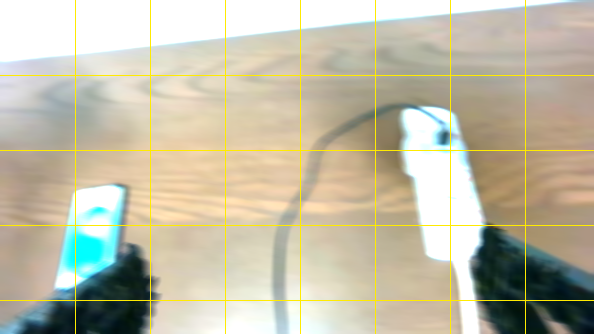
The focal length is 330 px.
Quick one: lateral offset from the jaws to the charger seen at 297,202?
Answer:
0.7 cm to the left
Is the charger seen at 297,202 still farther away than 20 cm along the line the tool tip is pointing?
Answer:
Yes
